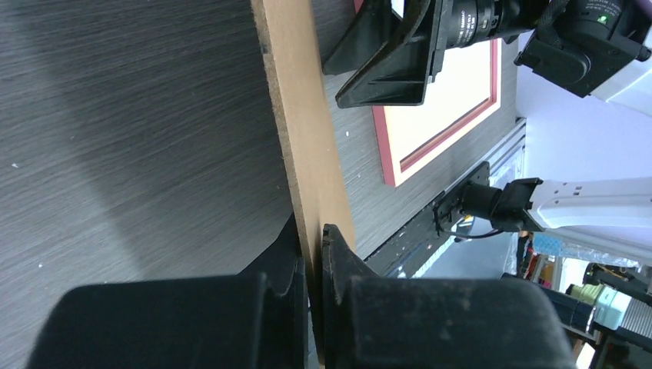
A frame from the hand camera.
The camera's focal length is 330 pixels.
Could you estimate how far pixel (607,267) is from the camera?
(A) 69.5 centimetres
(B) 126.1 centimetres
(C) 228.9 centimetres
B
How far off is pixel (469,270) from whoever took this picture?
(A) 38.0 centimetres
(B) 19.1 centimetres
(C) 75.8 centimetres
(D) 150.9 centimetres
C
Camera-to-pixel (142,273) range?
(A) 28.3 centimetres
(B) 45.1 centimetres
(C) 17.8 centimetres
A
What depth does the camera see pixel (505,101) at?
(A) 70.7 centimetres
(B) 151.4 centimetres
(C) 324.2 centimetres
A
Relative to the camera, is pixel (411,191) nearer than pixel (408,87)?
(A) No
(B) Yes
A
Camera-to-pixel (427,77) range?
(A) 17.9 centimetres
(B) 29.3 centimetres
B
